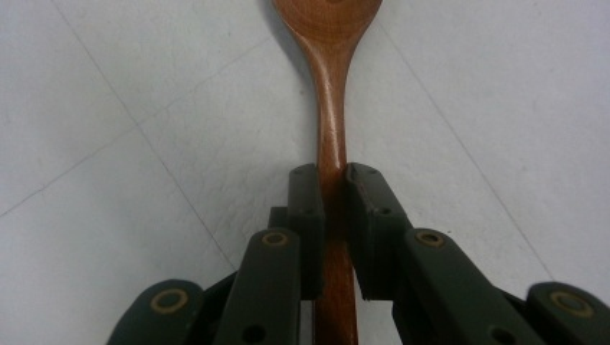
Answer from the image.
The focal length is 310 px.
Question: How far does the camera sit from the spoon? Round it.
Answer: 9 centimeters

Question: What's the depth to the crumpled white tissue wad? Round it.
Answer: I can't spot any crumpled white tissue wad.

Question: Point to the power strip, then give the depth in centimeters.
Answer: I can't find the power strip in this picture.

